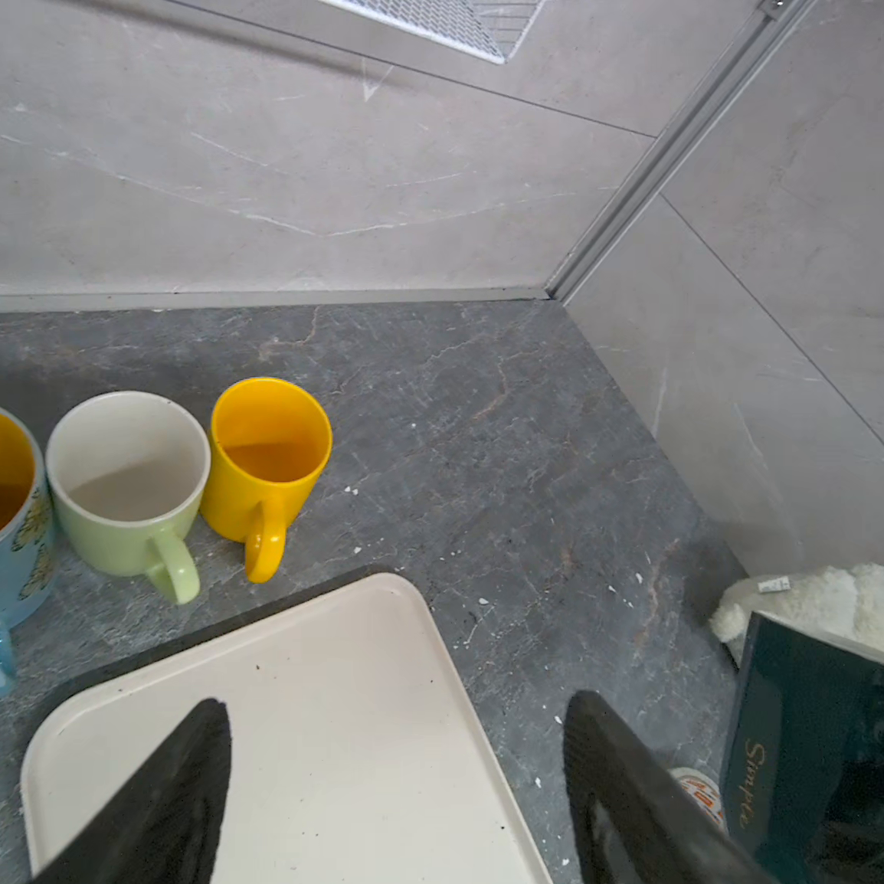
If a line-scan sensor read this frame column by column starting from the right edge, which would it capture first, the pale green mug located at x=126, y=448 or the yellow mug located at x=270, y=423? the yellow mug
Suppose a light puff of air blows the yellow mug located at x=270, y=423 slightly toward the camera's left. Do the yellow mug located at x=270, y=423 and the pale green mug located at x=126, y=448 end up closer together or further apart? closer together
